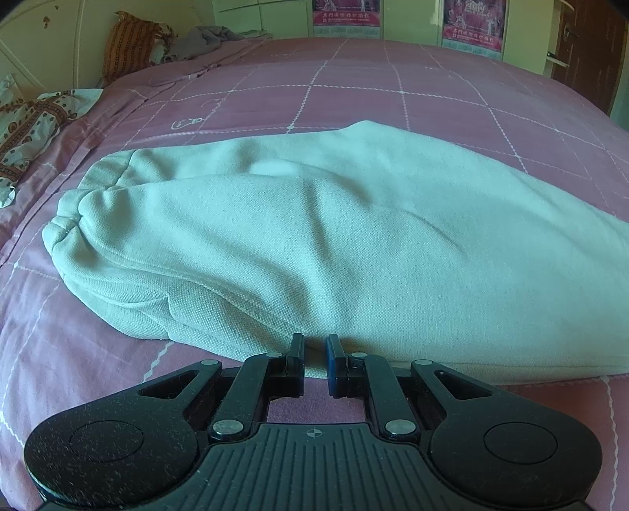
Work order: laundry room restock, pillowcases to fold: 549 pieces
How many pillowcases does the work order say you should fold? 549 pieces
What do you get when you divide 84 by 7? 12
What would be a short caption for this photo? Gripper facing fabric on a bed
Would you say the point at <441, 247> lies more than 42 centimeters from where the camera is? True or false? false
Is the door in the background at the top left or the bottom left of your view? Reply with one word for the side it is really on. Right
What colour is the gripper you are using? Black
